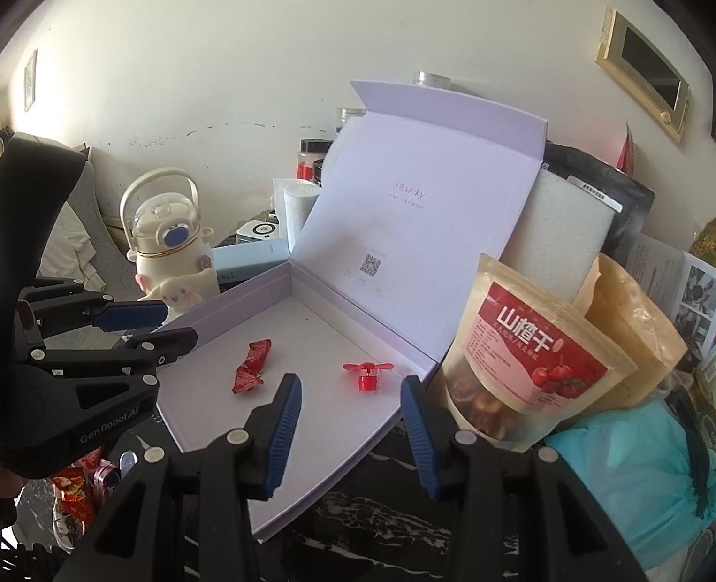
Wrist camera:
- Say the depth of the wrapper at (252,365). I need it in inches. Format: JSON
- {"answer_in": 10.7}
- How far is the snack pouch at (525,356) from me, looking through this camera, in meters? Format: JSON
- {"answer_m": 0.168}
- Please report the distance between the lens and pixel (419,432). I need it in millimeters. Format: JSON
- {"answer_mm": 85}
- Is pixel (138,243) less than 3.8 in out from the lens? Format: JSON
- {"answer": false}
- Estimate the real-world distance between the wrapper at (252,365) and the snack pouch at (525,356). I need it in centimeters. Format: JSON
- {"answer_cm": 24.5}
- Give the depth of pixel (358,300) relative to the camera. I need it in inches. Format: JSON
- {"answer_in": 11.7}
